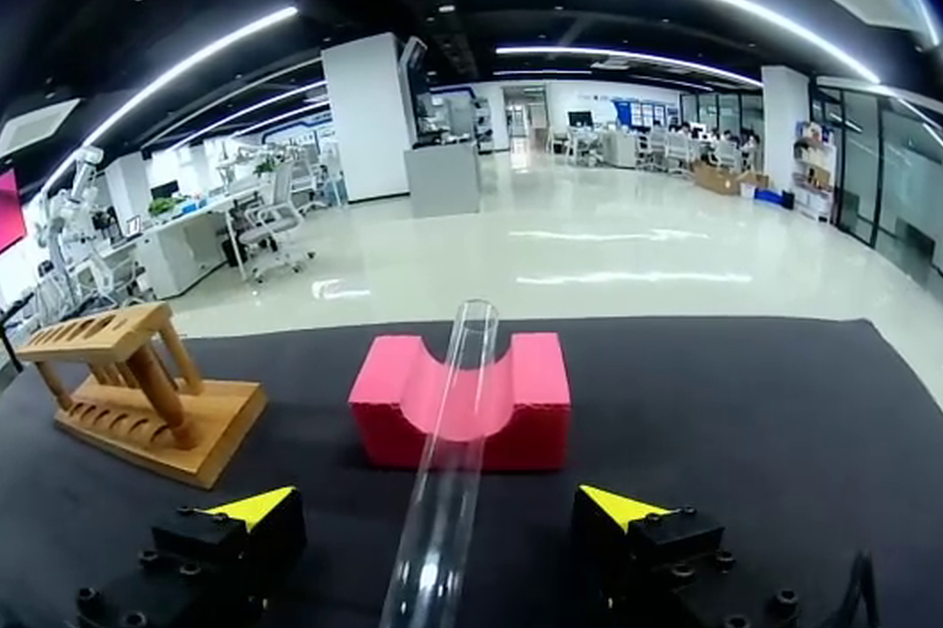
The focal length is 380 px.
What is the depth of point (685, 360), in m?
0.187
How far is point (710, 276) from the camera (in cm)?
208.8
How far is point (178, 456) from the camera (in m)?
0.150
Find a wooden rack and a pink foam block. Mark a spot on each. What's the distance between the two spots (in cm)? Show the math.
Wooden rack: at (180, 426), depth ~ 14.6 cm
Pink foam block: at (394, 401), depth ~ 13.4 cm
Difference across the image ~ 11.1 cm
Depth difference = 14.6 - 13.4 = 1.2 cm
Distance = sqrt(difference across the image**2 + depth difference**2) = sqrt(11.1**2 + 1.2**2) = 11.2 cm
